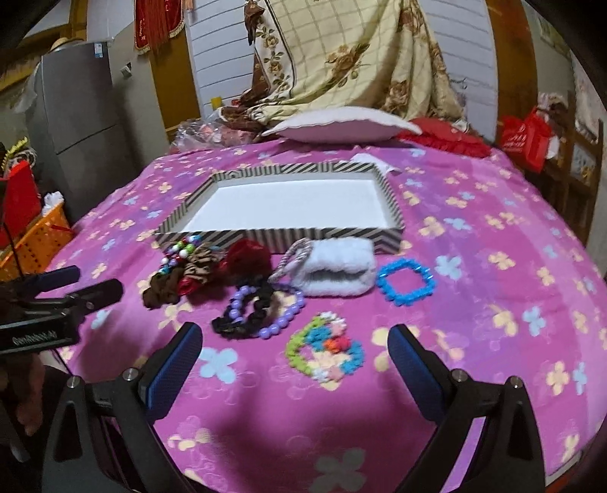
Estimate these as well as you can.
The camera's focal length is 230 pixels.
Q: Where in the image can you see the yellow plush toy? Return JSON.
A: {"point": null}
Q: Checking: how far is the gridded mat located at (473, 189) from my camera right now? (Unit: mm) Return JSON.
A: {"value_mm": null}
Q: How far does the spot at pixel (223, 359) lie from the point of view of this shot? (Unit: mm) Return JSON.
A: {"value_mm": 181}
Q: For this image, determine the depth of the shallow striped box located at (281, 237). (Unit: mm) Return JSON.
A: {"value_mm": 251}
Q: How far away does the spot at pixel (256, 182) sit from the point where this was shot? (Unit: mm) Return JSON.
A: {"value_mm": 453}
